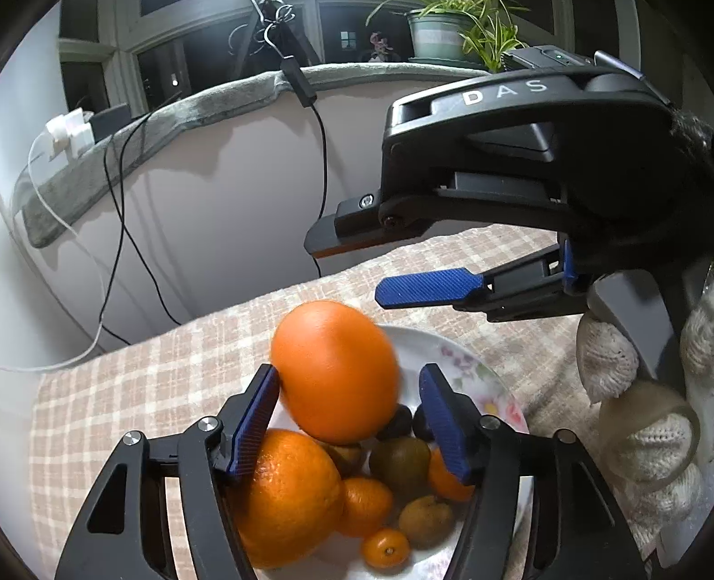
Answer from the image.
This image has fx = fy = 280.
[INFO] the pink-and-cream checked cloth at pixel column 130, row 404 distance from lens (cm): 17.3
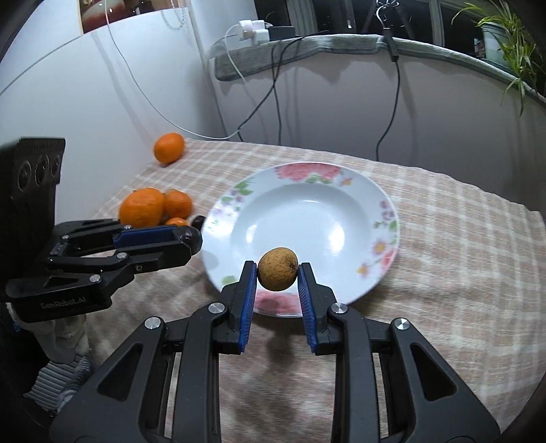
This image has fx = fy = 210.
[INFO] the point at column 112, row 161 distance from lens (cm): 36.1
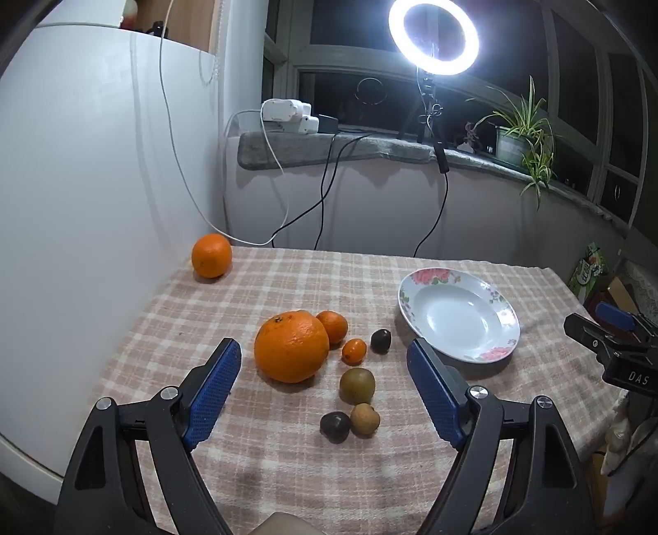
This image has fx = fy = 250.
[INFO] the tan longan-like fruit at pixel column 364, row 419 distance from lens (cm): 18.3
